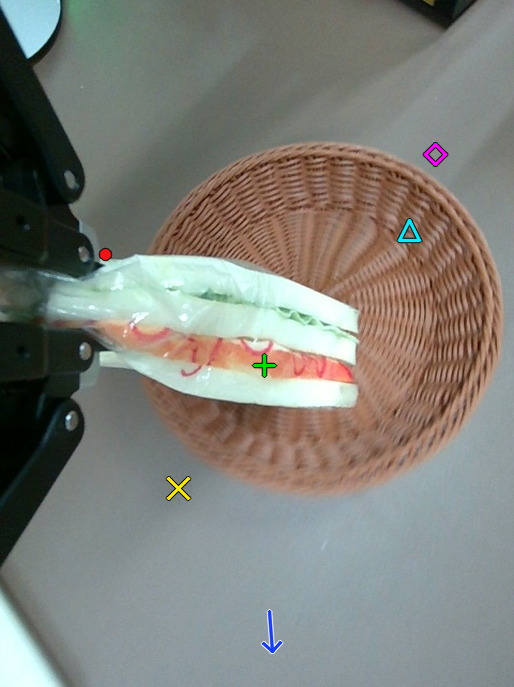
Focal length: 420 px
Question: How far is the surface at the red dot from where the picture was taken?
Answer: The camera is 0.440 metres from the surface at the red dot.

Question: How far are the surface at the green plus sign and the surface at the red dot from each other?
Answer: I'd say 0.342 metres.

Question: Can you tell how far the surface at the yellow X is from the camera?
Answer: The surface at the yellow X sits about 0.377 metres away.

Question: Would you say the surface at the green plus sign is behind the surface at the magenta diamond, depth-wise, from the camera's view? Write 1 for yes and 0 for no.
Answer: 0

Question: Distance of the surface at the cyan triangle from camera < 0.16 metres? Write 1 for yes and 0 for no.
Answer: 0

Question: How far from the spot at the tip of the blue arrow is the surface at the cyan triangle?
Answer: Somewhere around 0.373 metres.

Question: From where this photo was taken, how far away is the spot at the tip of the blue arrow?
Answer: Looks like 0.337 metres.

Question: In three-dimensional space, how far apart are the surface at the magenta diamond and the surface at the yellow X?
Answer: Around 0.399 metres, point to point.

